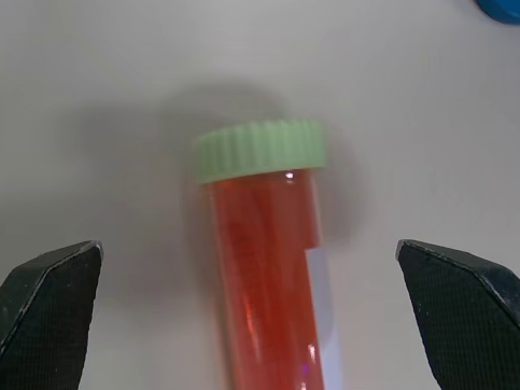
The green cap — how wide is it in reality, in centimeters?
1.2 cm.

How long is the green cap at its longest point, in centimeters?
3.2 cm.

